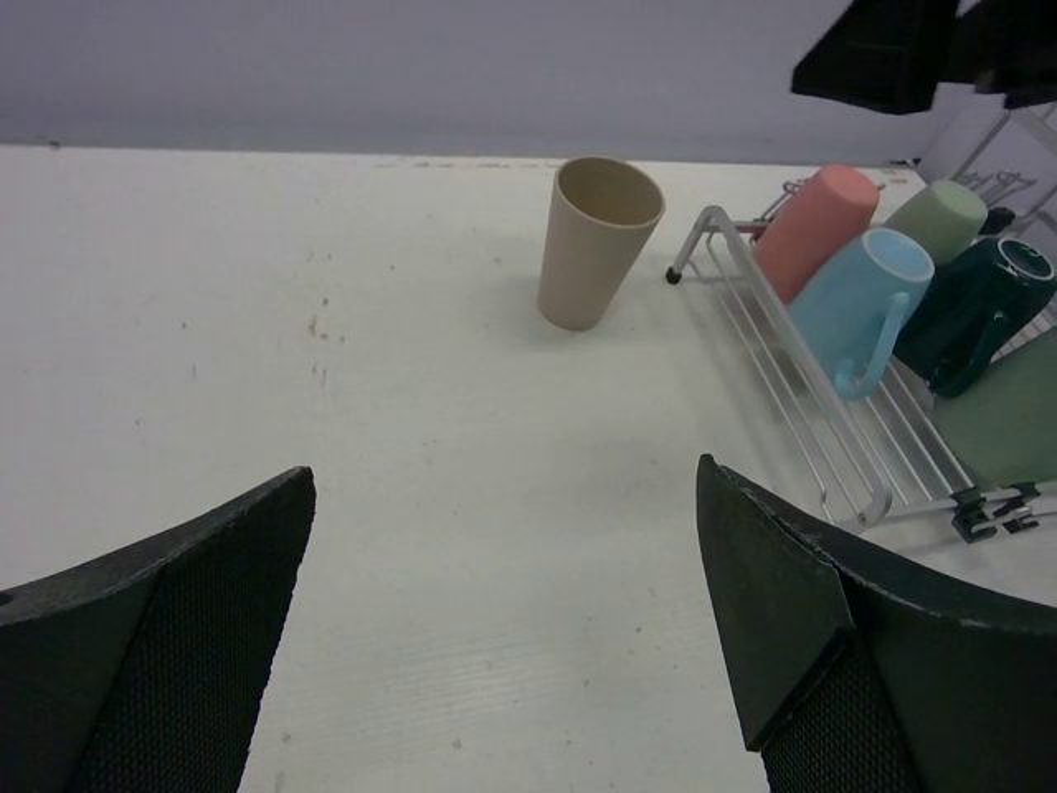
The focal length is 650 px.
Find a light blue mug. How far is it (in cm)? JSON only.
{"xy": [849, 313], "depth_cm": 48.5}
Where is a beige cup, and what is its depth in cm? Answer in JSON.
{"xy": [582, 281], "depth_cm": 51.5}
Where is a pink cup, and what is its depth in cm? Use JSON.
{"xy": [828, 213], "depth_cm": 51.5}
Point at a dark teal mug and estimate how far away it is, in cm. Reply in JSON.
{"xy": [1000, 281], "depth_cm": 48.8}
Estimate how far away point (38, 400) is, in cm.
43.0
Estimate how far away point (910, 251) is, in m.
0.479
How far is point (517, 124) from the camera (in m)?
0.713
